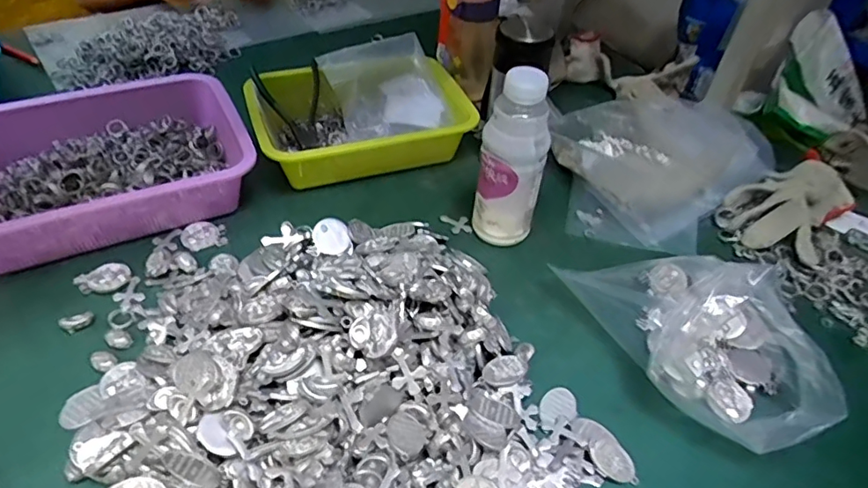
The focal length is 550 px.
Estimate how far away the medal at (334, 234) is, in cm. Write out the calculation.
Edges: (311, 238), (351, 238)
Real size ≈ 4.0 cm
Apparent size = 351 - 311 = 40 px
Distance from the camera = focal length * real size / apparent size = 550 * 4.0 / 40 = 55.0 cm
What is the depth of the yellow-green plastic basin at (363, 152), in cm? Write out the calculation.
Edges: (258, 145), (473, 103)
Real size ≈ 28.5 cm
Apparent size = sqrt((473 - 258)^2 + (145 - 103)^2) = 219 px
Distance from the camera = focal length * real size / apparent size = 550 * 28.5 / 219 = 71.6 cm
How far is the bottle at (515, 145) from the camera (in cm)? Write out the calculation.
Edges: (524, 66), (503, 246)
Real size ≈ 19.0 cm
Apparent size = sqrt((524 - 503)^2 + (246 - 66)^2) = 181 px
Distance from the camera = focal length * real size / apparent size = 550 * 19.0 / 181 = 57.7 cm
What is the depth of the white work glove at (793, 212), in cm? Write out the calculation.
Edges: (811, 159), (754, 249)
Real size ≈ 12.9 cm
Apparent size = sqrt((811 - 754)^2 + (249 - 159)^2) = 107 px
Distance from the camera = focal length * real size / apparent size = 550 * 12.9 / 107 = 66.3 cm
